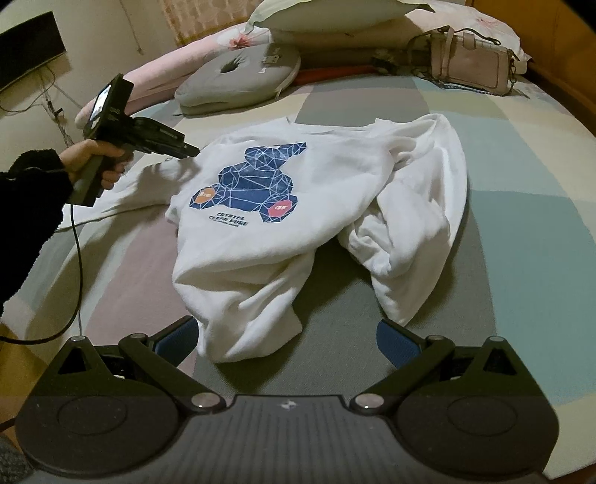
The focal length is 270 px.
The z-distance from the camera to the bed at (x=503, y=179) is 25.7cm.
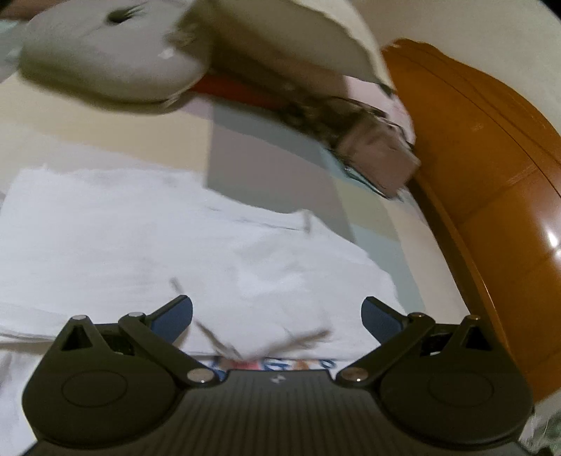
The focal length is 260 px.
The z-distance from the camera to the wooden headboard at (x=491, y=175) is 62.2cm.
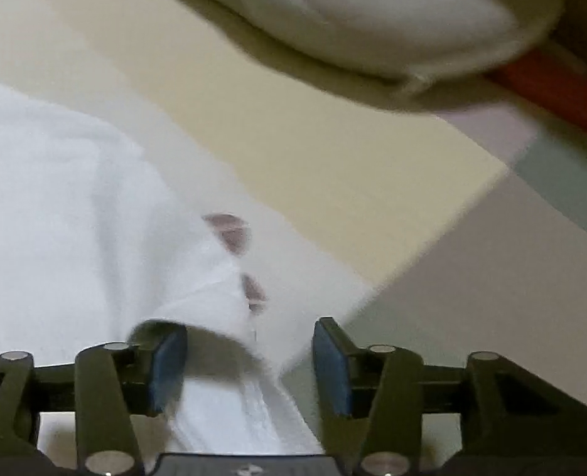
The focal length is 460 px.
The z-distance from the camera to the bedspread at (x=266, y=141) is 22.5cm.
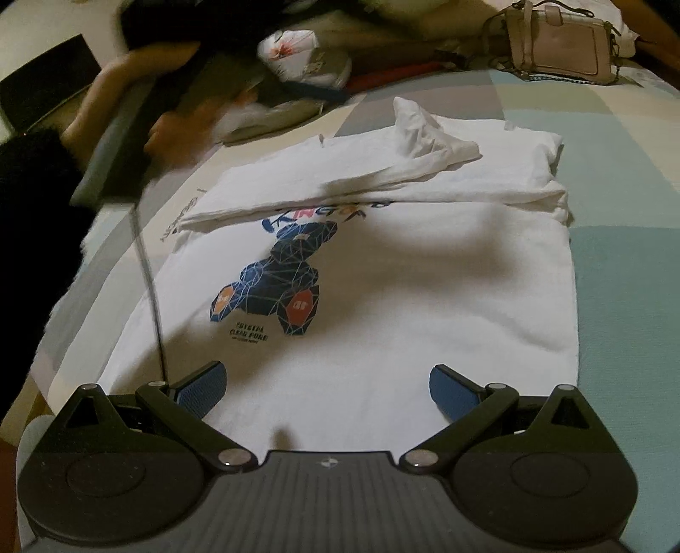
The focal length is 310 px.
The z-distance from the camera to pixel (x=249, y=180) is 41.2cm.
